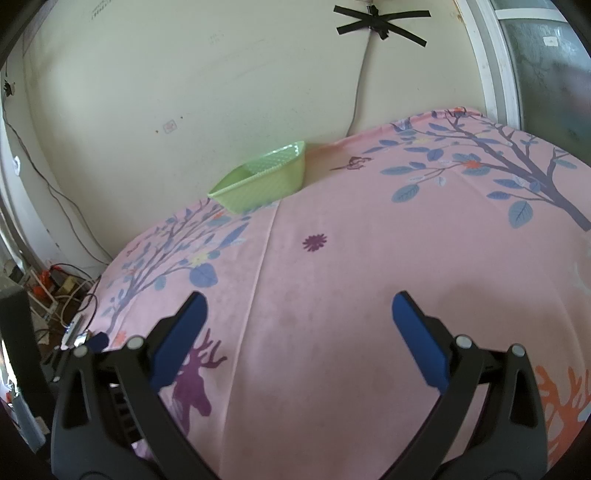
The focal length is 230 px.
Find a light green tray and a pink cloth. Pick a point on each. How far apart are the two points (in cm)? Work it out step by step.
Light green tray: at (272, 177), depth ≈ 33.0 cm
Pink cloth: at (300, 379), depth ≈ 12.4 cm
Difference in the image plane ≈ 18.1 cm
Depth difference = 33.0 − 12.4 = 20.6 cm
Straight-line distance = √(difference in the image plane² + depth difference²) = √(18.1² + 20.6²) = 27.4 cm
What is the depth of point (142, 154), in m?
0.46
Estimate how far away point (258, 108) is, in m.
0.42
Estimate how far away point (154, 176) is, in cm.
49.9
